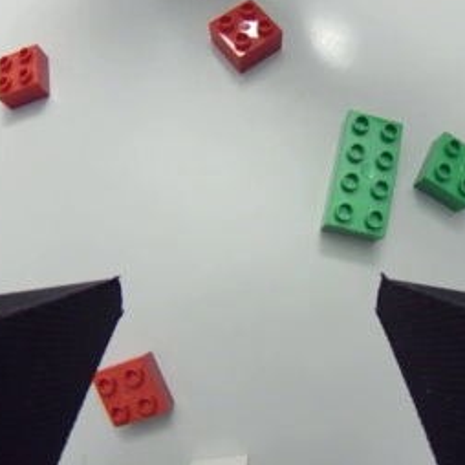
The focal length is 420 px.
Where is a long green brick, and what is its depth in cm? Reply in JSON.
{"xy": [357, 213], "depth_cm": 20.1}
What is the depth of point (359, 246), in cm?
21.6
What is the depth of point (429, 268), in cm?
21.1
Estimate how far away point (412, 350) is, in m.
0.086
